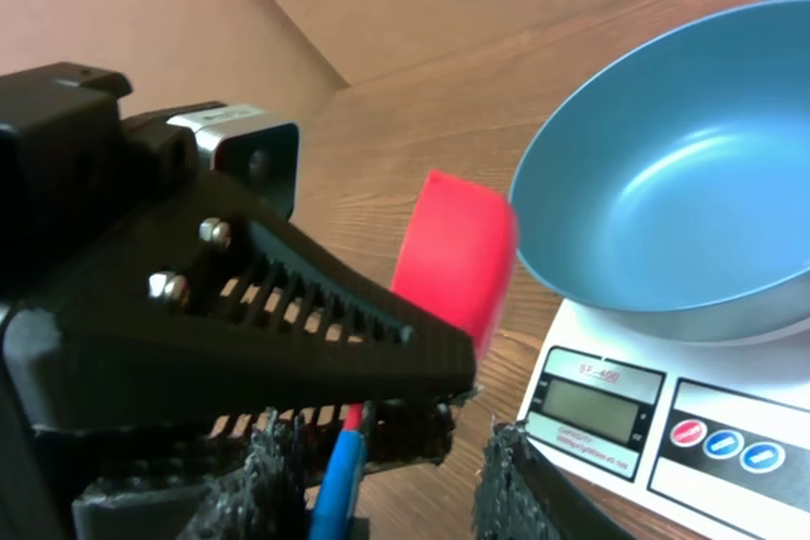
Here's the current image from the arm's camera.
> Moving sideways at a steady speed, the scale at <728, 434> would exit the picture quickest by heading which way, left or right?
right
> For a person standing where the camera is and facing the same way, which hand, left or right, is nearer to the display?
right
> Would turning the camera to the left make the scale at <728, 434> drift toward the edge of the frame?
yes
> Which way, right or left, should the display be pushed, as seen from the camera, to bring it to the middle of the picture?
left
